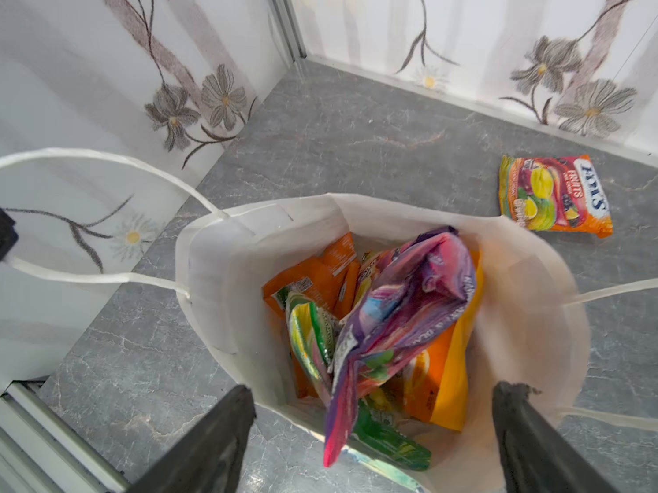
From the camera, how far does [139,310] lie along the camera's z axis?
506 millimetres

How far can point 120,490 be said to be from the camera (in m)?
0.414

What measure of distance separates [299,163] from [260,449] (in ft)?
1.331

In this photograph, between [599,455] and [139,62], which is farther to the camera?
[139,62]

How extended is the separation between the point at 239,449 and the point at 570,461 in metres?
0.090

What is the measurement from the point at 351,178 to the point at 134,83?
0.334 meters

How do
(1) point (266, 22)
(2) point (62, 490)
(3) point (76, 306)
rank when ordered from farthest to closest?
1. (1) point (266, 22)
2. (3) point (76, 306)
3. (2) point (62, 490)

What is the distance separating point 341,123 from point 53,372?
23.76 inches

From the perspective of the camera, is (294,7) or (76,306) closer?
(76,306)

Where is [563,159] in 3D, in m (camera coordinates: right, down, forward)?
(0.352, -0.122, 0.403)

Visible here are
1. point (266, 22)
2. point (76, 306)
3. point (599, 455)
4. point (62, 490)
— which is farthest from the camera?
point (266, 22)

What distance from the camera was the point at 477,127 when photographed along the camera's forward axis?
1.617 feet

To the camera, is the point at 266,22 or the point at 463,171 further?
the point at 266,22

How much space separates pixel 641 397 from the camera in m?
0.317

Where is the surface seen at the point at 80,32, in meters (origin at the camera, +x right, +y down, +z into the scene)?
(-0.291, -0.238, 0.385)

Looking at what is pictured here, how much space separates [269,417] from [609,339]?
0.446 metres

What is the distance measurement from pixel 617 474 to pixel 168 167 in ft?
2.405

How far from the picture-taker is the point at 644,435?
0.305m

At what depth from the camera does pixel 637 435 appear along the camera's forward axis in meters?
0.307

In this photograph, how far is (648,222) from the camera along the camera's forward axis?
0.378 metres

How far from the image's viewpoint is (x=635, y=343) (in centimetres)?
33.5

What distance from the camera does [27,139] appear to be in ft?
1.282

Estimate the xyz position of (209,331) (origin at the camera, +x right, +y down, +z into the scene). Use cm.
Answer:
(-7.5, 5.0, 20.5)
